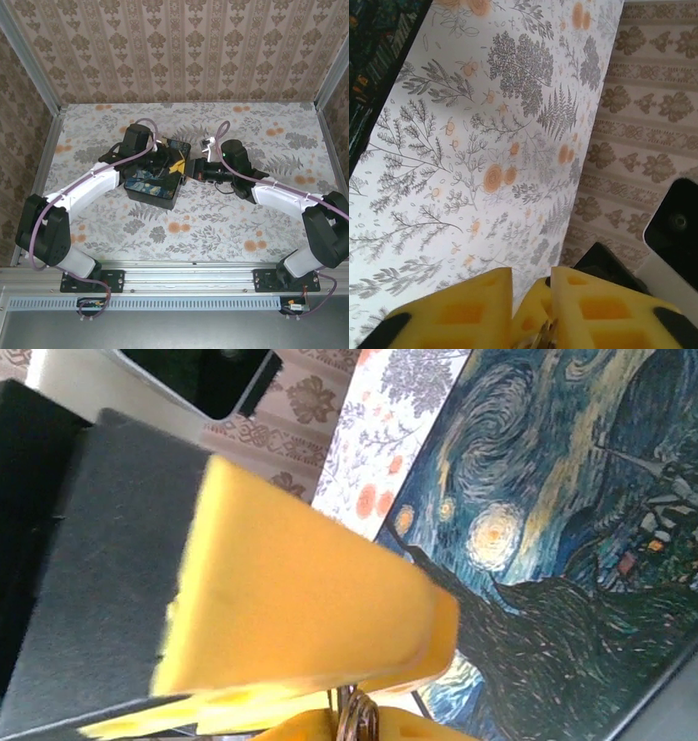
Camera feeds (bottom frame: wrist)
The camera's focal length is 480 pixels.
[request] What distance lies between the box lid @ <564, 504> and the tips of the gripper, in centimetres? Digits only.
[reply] 13.0
